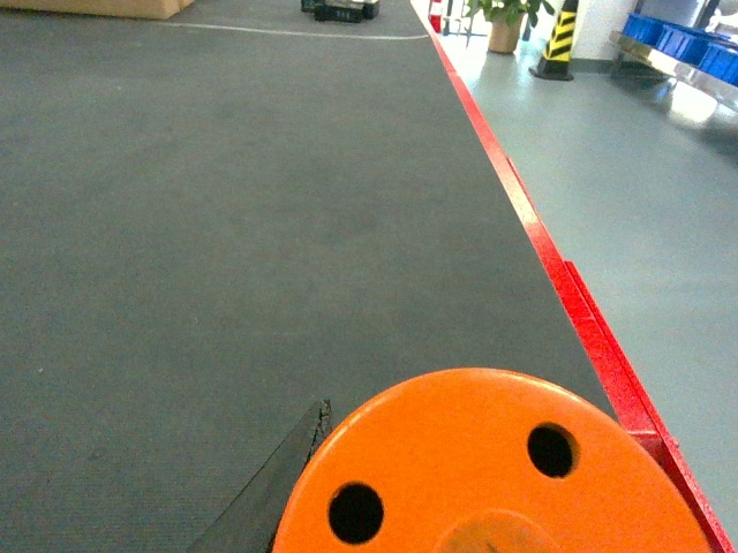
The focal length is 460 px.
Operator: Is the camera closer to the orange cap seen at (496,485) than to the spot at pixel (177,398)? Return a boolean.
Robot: true
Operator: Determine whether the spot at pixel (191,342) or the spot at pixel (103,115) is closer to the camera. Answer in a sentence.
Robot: Of the spot at pixel (191,342) and the spot at pixel (103,115), the camera is closer to the spot at pixel (191,342).
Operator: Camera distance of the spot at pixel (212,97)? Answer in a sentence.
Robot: The camera sees the spot at pixel (212,97) at a depth of 84 centimeters.
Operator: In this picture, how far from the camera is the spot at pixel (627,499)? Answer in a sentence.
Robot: In camera coordinates, the spot at pixel (627,499) has a depth of 7 centimeters.
